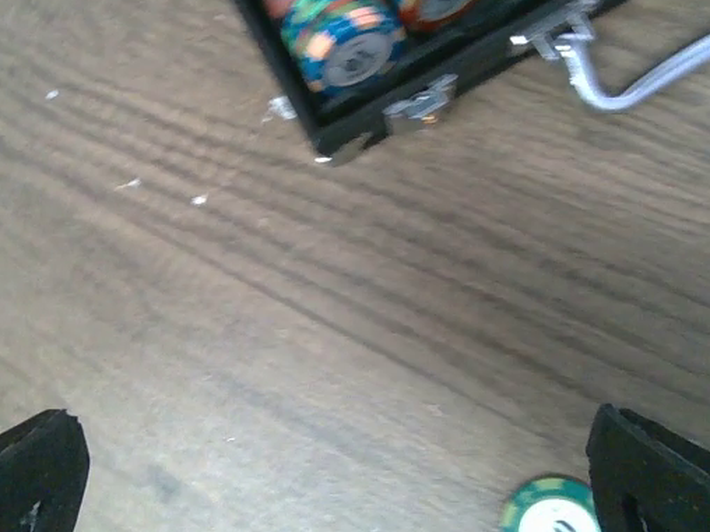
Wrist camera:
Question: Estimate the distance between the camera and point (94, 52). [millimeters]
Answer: Close to 259 mm.

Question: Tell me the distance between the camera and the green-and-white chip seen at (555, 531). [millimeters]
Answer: Looks like 200 mm.

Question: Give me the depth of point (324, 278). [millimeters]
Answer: 228 mm.

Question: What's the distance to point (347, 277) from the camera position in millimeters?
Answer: Somewhere near 227 mm.

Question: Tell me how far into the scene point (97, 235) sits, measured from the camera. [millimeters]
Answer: Looks like 245 mm.

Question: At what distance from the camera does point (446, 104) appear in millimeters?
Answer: 228 mm, roughly.

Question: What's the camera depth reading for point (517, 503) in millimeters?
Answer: The depth is 203 mm.

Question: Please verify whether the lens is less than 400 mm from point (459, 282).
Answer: Yes

